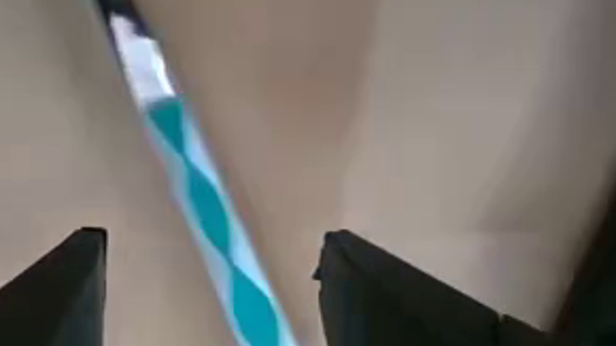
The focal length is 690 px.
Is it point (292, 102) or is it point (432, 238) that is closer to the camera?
point (292, 102)

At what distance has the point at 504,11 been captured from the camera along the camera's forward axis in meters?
0.137

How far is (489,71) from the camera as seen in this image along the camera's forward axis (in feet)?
0.473

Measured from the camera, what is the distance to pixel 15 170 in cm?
14.0

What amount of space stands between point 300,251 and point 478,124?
47mm

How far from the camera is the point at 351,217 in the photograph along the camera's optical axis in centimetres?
16.1

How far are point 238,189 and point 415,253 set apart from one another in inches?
1.97

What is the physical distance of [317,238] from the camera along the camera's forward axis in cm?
16.2

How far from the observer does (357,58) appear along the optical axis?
13.4cm

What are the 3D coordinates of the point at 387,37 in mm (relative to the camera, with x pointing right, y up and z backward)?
(14, 25, -133)

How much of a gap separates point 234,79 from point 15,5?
0.043 meters

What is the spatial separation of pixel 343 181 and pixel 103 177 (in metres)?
0.052

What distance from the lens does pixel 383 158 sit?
15.1 centimetres

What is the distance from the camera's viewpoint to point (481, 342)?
2.92 inches

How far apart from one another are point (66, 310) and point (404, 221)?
0.102m

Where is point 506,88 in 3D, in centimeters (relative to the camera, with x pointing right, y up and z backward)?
(3.8, 1.7, -14.8)

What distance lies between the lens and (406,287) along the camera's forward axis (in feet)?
0.286

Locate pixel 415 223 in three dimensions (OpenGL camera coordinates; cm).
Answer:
(2.3, -1.2, -16.7)

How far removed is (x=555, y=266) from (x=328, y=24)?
0.095 metres
